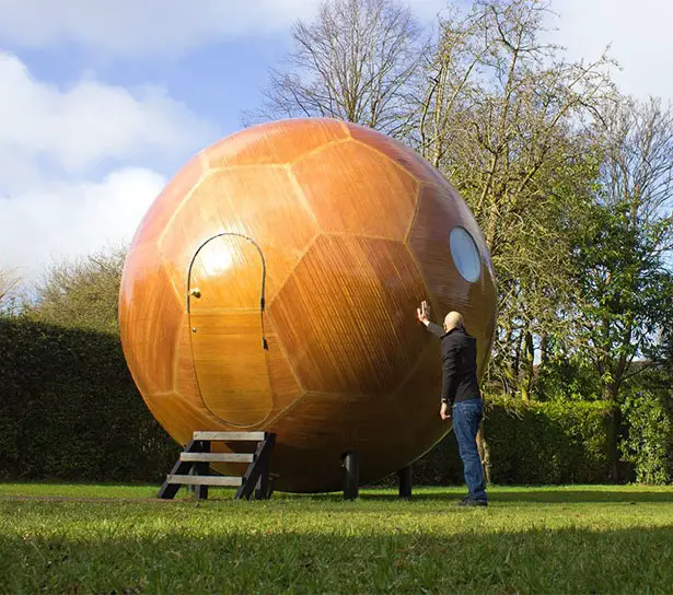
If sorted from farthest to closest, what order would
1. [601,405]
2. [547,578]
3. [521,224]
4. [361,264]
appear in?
[601,405] → [521,224] → [361,264] → [547,578]

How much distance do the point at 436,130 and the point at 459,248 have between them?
10.4 metres

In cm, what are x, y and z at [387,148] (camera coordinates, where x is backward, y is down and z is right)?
(-838, -146, 50)

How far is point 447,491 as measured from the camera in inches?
486

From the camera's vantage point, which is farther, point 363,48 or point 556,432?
point 363,48

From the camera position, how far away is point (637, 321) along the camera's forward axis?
23.7m

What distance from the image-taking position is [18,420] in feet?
42.3

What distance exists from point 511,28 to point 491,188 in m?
3.38

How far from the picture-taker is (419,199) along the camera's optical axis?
7.97m

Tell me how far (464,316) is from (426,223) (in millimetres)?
949

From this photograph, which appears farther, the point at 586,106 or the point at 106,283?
the point at 106,283

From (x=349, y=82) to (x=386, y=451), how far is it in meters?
19.2

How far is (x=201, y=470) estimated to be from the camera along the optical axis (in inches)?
307

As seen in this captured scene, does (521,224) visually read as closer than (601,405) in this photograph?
Yes

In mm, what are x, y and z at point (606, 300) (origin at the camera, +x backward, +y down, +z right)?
(-23062, 74, 7276)

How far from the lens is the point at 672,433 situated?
20.6m

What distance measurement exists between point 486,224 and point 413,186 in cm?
1003

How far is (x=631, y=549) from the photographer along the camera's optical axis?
4.07m

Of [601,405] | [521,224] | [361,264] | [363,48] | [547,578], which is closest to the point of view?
[547,578]

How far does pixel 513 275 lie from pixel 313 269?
10.8m

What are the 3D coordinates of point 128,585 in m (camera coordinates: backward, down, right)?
(-3.06, 1.03, -0.74)

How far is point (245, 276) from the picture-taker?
7.30 meters

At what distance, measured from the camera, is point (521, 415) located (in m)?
18.9
